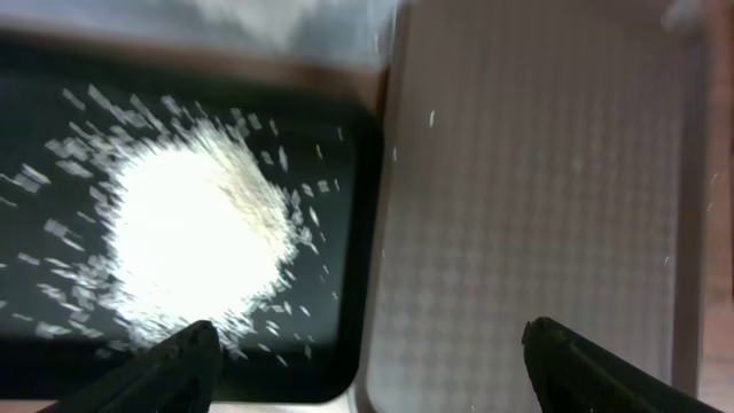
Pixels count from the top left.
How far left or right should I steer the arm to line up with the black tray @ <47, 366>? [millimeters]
190 to the left
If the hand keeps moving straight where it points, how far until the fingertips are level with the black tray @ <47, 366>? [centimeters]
8.3
